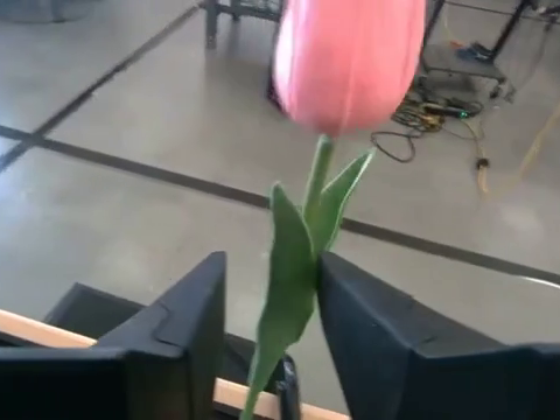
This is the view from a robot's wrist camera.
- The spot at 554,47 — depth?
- The scene depth at the spot at 554,47 is 11.1 ft.
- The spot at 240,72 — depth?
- The scene depth at the spot at 240,72 is 8.0 ft.
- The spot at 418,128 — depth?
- The scene depth at the spot at 418,128 is 7.5 ft.
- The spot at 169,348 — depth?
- The scene depth at the spot at 169,348 is 0.2 ft.
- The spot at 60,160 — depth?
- The scene depth at the spot at 60,160 is 5.4 ft.
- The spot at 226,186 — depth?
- The scene depth at the spot at 226,186 is 5.6 ft.
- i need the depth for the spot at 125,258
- The depth of the spot at 125,258 is 4.4 ft.
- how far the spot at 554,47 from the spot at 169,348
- As the crow flies, the spot at 554,47 to the spot at 169,348 is 14.1 ft.
